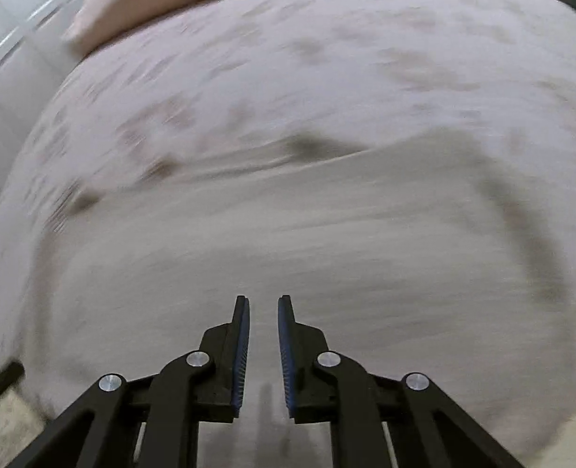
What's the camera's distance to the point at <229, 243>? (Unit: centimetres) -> Roughly 22.9 cm.
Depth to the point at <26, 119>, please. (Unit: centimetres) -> Roughly 87.4 cm.
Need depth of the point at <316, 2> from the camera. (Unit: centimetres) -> Roughly 41.4 cm.
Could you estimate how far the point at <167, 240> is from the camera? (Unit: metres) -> Roughly 0.248 m.
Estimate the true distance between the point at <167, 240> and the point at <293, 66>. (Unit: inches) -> Roughly 10.2 in.
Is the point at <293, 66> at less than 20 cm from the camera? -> No.
